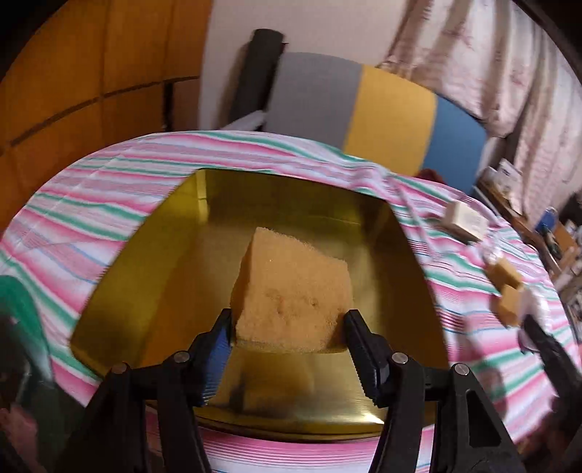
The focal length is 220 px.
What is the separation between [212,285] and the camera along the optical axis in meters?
0.209

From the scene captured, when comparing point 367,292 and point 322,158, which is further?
point 322,158

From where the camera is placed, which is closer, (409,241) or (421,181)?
(409,241)

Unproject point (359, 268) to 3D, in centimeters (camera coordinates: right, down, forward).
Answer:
(8.3, 1.6, 25.6)

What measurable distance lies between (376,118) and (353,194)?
77.7cm

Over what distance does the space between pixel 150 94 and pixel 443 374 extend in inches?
44.70

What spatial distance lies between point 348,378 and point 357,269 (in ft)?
0.424

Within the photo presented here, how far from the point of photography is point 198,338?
85 millimetres

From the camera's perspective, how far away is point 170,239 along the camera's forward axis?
0.237m

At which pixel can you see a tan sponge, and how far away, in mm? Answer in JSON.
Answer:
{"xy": [291, 287], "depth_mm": 112}

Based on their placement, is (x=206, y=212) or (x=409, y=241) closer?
(x=409, y=241)

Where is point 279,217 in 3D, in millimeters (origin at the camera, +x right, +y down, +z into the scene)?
(-13, -51, 298)

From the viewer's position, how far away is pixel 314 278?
0.390 feet

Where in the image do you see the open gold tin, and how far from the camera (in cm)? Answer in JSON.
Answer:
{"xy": [146, 269], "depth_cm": 19.3}

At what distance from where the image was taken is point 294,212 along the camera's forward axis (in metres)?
0.310

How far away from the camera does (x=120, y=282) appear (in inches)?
5.93

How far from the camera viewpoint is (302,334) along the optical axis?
0.102 meters

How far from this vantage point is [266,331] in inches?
3.86

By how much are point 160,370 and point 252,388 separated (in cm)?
10.8
